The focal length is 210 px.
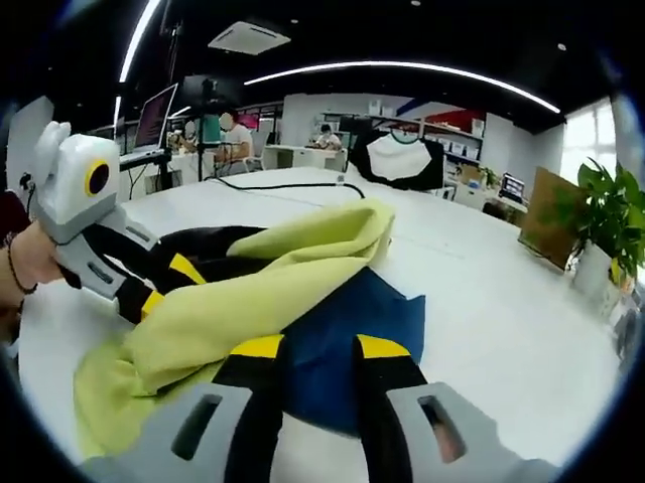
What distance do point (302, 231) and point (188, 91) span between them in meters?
2.154

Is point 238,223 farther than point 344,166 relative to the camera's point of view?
No

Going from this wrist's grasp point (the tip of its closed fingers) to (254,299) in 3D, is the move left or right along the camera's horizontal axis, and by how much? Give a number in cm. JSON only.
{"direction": "left", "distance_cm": 4.7}

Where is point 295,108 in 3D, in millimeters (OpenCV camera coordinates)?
(-755, -4139, 5677)

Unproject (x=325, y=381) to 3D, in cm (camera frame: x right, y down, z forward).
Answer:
(0.3, 8.8, 11.1)

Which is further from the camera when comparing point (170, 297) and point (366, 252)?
point (366, 252)

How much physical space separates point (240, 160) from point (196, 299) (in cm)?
230.1

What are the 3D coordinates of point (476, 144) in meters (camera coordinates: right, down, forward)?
(3.368, -2.082, 3.315)

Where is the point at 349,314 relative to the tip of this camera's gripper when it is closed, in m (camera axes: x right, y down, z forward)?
(0.012, 0.004, 0.036)

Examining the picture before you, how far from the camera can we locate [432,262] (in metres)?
0.278

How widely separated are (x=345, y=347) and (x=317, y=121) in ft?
20.970

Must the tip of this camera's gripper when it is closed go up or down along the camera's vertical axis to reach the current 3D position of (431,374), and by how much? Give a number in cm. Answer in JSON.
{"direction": "down", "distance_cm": 4.5}

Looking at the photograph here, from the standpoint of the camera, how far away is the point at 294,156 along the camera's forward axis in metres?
3.356

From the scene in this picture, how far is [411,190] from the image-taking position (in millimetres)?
831

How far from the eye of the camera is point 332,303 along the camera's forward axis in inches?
6.83

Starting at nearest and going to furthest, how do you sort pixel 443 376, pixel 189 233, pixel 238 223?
pixel 443 376, pixel 189 233, pixel 238 223

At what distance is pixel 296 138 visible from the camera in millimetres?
6011

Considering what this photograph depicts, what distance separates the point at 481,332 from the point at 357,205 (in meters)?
0.180

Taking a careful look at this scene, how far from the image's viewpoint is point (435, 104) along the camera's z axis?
3.652 metres

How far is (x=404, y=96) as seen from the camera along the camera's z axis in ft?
13.121

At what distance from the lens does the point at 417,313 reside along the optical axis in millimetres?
146

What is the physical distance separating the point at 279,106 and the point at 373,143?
21.481 ft

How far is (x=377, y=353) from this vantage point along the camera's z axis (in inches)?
3.32

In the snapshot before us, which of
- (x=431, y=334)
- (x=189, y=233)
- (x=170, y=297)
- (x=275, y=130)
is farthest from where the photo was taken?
(x=275, y=130)

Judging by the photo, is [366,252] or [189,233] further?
[189,233]

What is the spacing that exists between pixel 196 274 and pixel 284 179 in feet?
1.951

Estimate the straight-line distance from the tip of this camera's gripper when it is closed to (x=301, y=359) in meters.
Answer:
0.033
